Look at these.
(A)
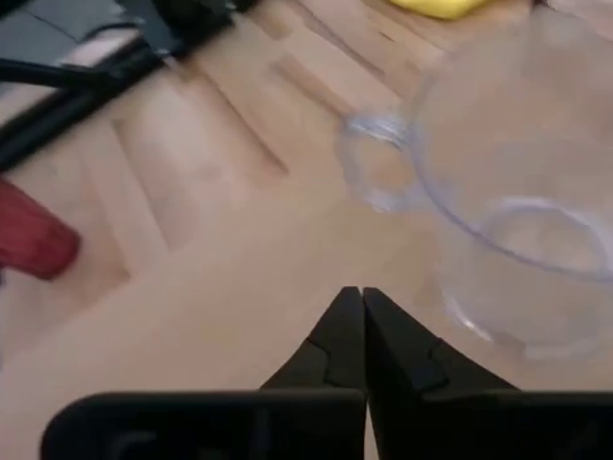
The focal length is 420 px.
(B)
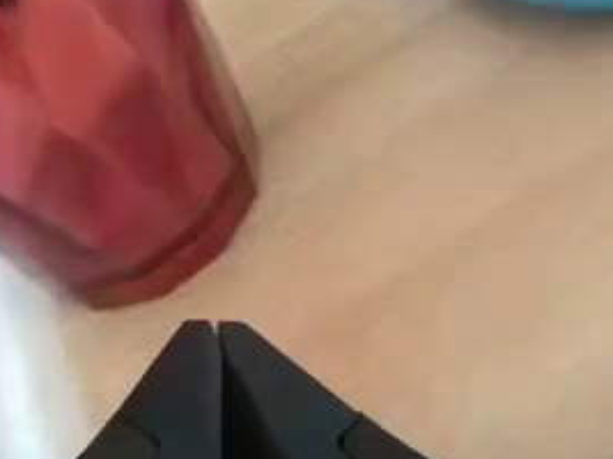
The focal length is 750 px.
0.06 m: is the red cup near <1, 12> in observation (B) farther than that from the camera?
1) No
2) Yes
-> 2) Yes
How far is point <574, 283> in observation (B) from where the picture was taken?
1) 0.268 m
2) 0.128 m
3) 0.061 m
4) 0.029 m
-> 2) 0.128 m
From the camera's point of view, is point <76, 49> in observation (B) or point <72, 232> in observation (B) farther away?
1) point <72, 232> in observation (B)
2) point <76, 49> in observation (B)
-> 1) point <72, 232> in observation (B)
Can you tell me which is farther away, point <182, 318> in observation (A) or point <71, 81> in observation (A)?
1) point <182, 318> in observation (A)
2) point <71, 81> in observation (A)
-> 2) point <71, 81> in observation (A)
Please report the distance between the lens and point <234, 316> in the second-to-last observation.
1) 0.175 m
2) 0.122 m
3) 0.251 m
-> 1) 0.175 m
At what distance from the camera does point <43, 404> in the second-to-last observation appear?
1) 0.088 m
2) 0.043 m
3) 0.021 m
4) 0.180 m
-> 4) 0.180 m
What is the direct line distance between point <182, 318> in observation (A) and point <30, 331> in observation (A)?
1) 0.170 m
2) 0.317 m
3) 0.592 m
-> 2) 0.317 m
